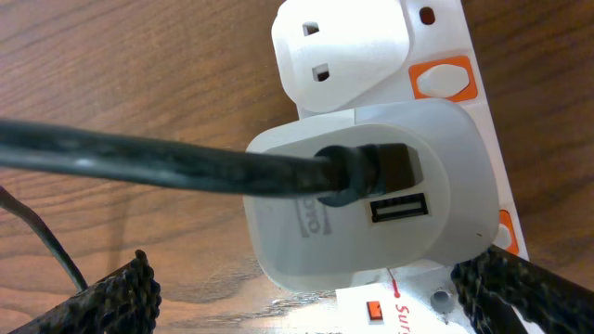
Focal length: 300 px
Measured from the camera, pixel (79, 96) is 19 centimeters away.
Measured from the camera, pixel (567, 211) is 11 centimeters away.
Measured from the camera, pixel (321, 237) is 8 centimeters away.
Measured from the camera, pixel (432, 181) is 7 centimeters away.
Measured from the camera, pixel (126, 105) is 18 centimeters away.
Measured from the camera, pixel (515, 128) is 11 centimeters away.
